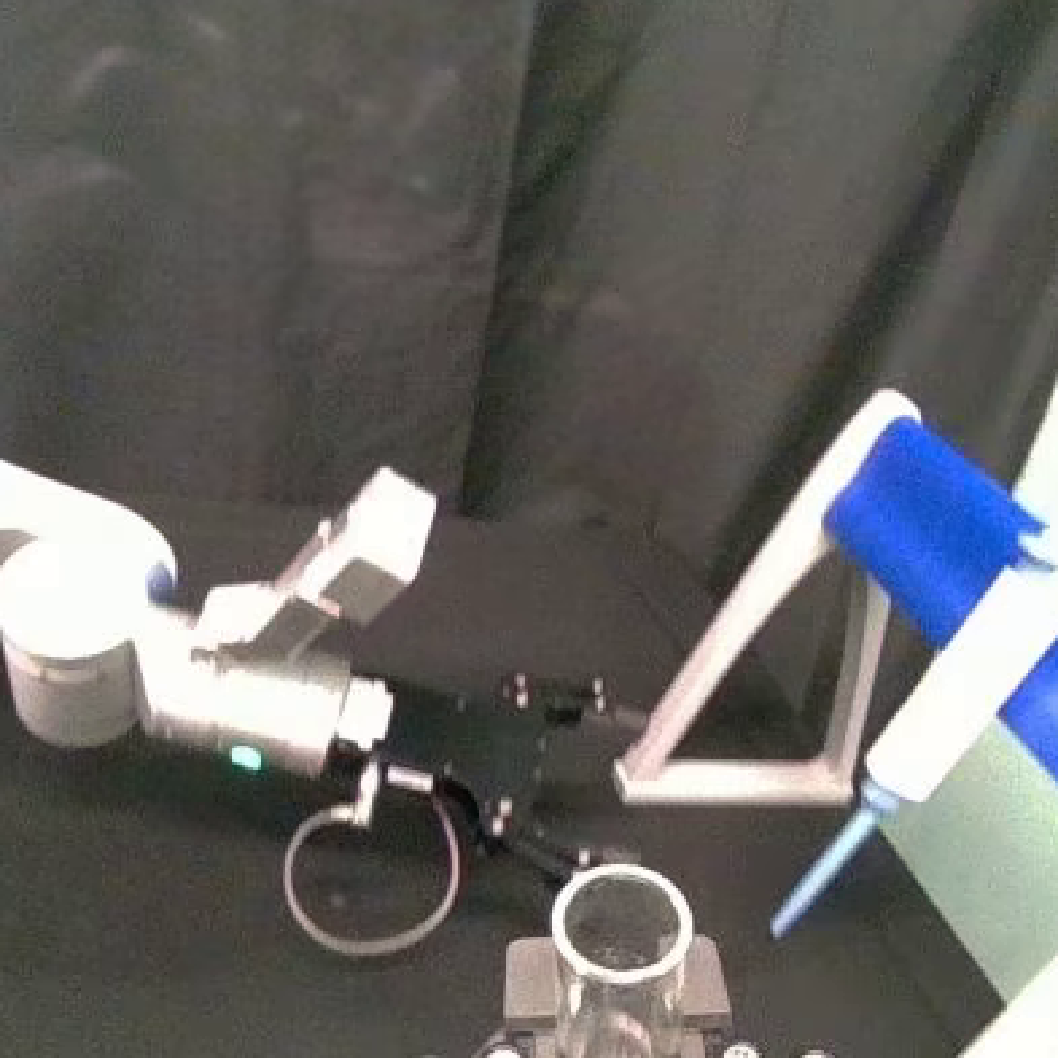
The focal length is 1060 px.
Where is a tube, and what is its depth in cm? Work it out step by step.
Position in the image: (620, 919)
Edges: (558, 1025), (682, 1025)
Span in pixels = 682 - 558 = 124 px
Physical span ~ 1.9 cm
Distance = focal length * physical span / span in pixels = 1060 * 1.9 / 124 = 16.2 cm
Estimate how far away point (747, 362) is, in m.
0.89
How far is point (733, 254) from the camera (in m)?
0.84
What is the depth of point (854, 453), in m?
0.55
